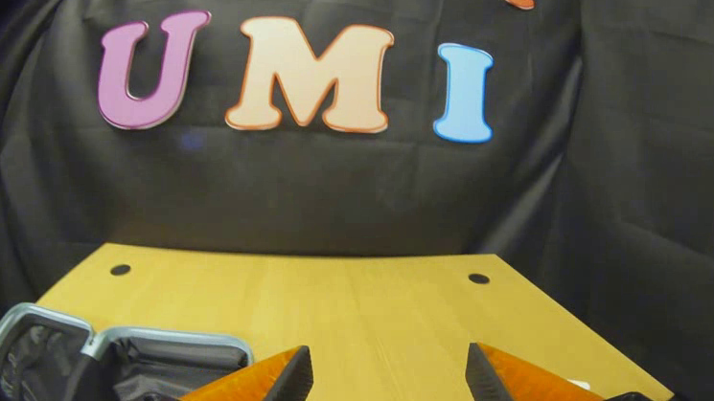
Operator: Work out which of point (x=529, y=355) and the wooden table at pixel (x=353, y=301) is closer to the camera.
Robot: point (x=529, y=355)
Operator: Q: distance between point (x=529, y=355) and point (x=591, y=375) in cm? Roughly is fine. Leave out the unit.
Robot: 12
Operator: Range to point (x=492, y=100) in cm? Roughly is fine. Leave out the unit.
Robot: 69
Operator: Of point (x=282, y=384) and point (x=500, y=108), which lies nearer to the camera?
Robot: point (x=282, y=384)
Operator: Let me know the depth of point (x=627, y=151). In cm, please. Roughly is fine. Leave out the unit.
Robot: 64
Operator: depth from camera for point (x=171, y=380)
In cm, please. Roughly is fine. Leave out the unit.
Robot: 26
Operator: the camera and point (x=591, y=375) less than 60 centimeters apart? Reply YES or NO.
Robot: YES
